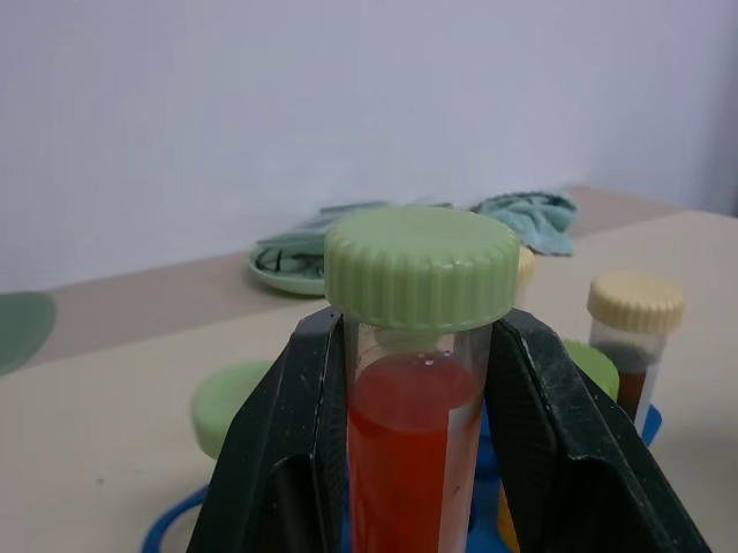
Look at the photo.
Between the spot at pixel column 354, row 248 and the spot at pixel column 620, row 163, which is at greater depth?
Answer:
the spot at pixel column 620, row 163
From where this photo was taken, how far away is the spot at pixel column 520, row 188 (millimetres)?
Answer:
roughly 797 millimetres
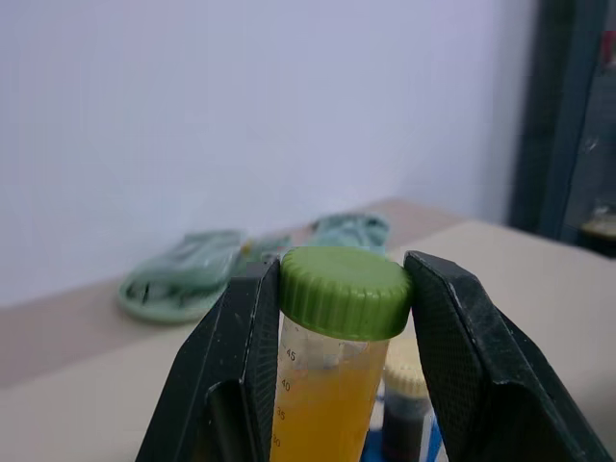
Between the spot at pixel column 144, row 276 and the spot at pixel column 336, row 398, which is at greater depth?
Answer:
the spot at pixel column 144, row 276
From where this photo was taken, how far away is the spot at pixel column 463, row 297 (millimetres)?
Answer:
roughly 74 millimetres
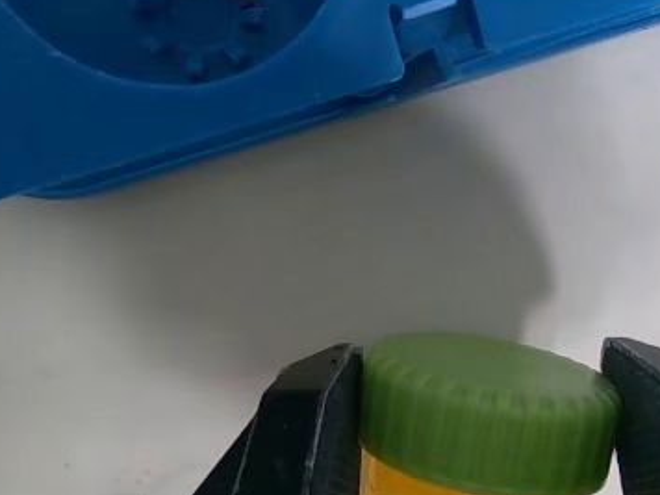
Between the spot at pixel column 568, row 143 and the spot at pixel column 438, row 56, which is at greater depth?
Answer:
the spot at pixel column 568, row 143
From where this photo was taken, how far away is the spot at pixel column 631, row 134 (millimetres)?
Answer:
roughly 110 millimetres
